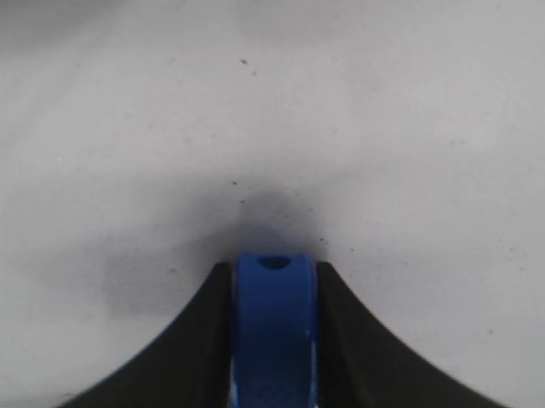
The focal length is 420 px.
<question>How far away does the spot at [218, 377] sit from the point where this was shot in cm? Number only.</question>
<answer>8.5</answer>
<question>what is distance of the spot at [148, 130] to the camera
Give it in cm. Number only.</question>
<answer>10.7</answer>
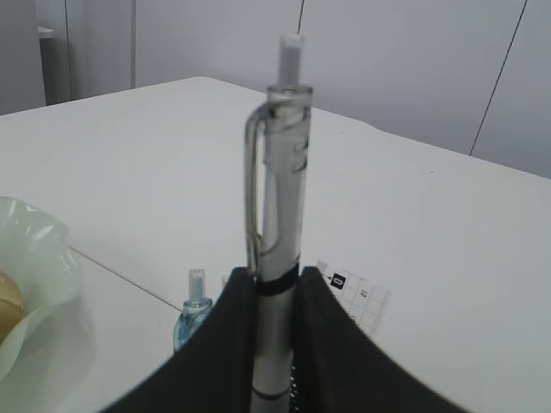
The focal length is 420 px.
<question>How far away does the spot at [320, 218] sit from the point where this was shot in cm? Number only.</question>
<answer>48.3</answer>
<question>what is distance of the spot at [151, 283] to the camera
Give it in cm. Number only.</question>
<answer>35.4</answer>
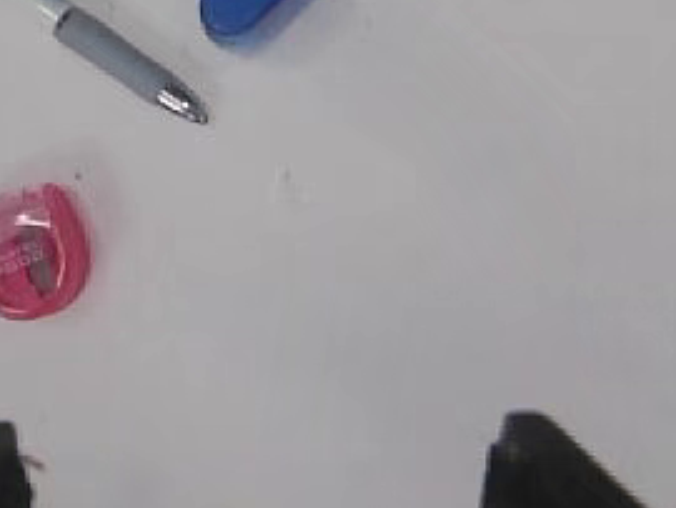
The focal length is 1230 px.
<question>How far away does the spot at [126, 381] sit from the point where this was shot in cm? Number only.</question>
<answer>39.2</answer>
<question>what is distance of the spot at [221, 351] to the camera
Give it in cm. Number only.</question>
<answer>38.8</answer>
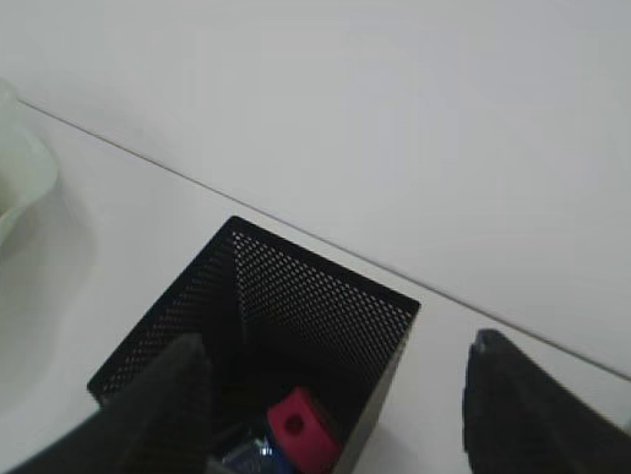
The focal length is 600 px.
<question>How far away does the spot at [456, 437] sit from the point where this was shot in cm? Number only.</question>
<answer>26.7</answer>
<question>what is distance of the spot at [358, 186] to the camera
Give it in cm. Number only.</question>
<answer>35.3</answer>
